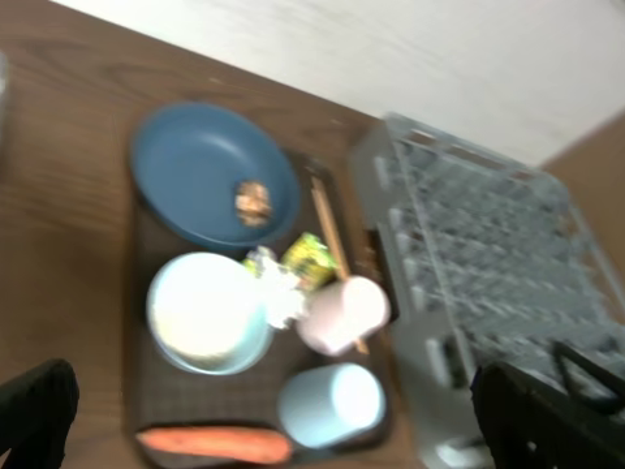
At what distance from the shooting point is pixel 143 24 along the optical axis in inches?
22.92

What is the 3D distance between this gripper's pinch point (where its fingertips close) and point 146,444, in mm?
309

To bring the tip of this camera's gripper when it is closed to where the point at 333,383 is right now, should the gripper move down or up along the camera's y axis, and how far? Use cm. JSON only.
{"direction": "down", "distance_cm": 10.1}

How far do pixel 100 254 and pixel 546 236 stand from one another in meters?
0.774

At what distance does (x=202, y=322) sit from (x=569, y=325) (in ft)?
2.019

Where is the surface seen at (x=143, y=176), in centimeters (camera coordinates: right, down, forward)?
(-18.6, -6.4, 45.2)

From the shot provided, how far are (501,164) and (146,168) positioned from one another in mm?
628

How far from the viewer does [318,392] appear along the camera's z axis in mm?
395

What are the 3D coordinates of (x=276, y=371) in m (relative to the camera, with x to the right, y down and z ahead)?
(-0.039, 0.146, 0.447)

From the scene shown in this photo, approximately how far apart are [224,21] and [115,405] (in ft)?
1.720

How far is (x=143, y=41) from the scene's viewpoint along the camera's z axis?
590 mm

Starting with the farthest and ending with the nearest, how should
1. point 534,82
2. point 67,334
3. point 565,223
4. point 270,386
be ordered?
point 565,223 → point 534,82 → point 270,386 → point 67,334

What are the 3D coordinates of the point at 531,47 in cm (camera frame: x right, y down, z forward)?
(37.9, -32.5, 76.1)

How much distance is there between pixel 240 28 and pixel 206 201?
11.45 inches

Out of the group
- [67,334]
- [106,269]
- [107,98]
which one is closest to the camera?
[67,334]

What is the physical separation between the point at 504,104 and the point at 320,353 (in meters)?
0.666

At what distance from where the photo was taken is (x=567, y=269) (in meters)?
0.810

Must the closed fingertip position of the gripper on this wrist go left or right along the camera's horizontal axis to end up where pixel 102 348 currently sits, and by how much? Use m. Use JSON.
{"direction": "left", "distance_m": 0.181}

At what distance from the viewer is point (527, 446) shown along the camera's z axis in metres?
0.085

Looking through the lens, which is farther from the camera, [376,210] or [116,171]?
[376,210]

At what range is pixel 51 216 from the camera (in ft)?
1.300

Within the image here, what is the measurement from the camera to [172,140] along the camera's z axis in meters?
0.498

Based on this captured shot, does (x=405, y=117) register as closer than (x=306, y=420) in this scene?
No

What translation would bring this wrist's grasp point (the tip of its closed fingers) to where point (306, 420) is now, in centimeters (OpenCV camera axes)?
(0.2, 14.3, 30.7)

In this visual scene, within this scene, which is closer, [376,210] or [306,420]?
[306,420]

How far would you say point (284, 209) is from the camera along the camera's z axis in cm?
51.4

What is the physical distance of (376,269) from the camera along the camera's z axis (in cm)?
60.9
